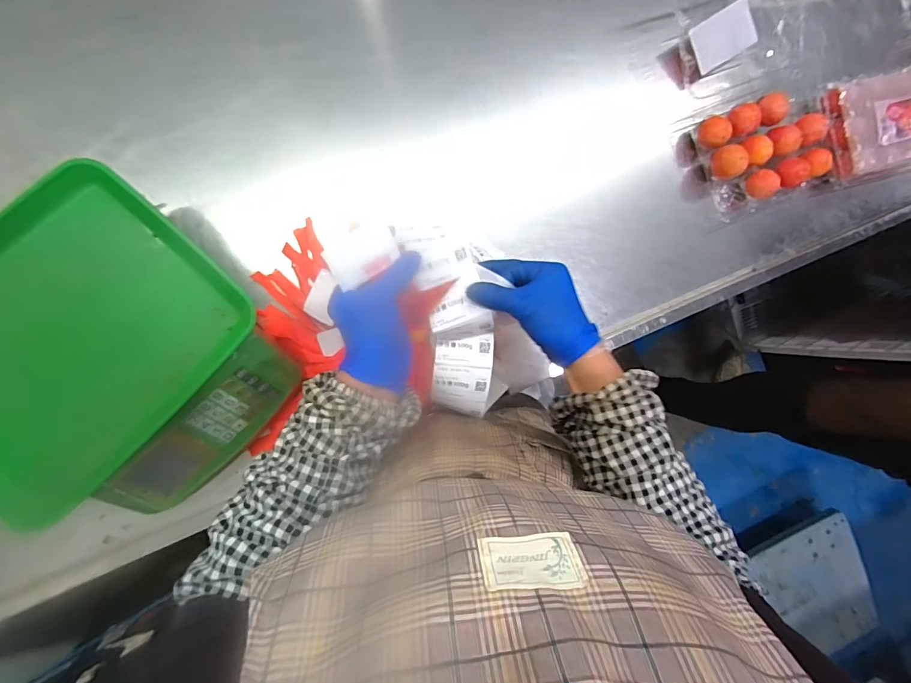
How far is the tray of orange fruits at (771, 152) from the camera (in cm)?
62.8
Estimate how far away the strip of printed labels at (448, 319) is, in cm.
44.4
